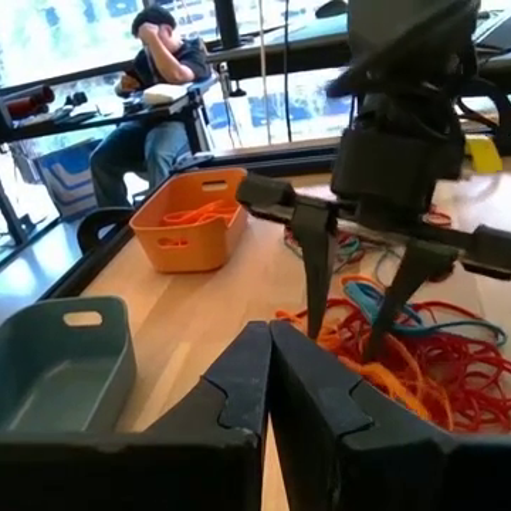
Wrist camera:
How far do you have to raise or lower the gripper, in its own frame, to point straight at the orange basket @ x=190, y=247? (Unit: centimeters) In the gripper frame, the vertical correction needed to align with the orange basket @ x=190, y=247 is 9.0 centimeters down.
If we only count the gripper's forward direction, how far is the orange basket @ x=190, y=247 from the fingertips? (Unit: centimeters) The orange basket @ x=190, y=247 is 34.1 centimeters ahead.
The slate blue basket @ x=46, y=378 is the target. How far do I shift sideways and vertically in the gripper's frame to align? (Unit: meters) Move the gripper 0.158 meters to the left and 0.160 meters down.
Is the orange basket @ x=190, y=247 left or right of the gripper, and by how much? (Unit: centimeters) 4.9 centimeters to the left, approximately.
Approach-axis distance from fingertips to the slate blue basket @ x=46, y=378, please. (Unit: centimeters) 21.7 centimeters from the fingertips.
